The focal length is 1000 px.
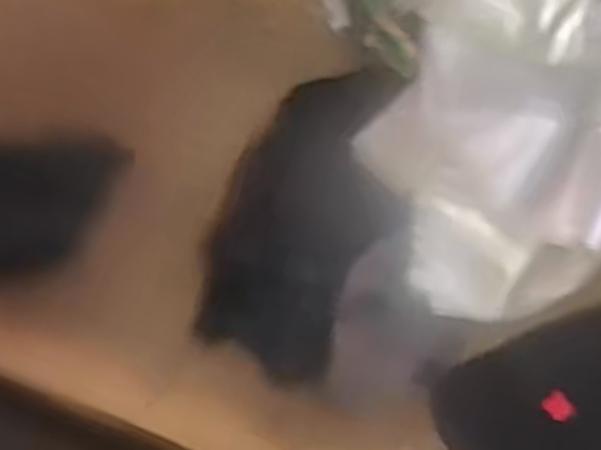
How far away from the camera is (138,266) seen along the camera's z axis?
2.107 feet

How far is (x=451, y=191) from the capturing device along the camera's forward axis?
578 millimetres

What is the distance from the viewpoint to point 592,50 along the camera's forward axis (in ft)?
1.983

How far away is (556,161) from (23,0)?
393mm

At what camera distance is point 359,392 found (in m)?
0.573

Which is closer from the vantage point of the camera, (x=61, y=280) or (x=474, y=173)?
(x=474, y=173)

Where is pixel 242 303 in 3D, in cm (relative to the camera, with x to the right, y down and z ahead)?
(-3.4, 4.7, 59.9)

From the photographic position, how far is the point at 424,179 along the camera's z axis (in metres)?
0.585

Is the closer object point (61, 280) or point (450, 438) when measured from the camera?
point (450, 438)

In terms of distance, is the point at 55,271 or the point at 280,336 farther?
the point at 55,271

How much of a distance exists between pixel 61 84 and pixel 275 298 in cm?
22.6

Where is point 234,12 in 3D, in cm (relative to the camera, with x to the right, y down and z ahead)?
(-4.8, -15.4, 72.5)

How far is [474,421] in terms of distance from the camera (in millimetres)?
571

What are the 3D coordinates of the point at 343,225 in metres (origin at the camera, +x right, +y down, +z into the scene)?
(0.026, 0.000, 0.591)

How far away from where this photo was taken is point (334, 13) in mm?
703

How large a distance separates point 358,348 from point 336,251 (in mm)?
57

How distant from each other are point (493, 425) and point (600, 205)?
0.453ft

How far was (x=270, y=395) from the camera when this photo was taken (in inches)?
23.09

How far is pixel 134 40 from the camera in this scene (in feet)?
2.337

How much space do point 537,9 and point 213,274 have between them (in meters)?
0.260

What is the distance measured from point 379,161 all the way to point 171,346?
169mm
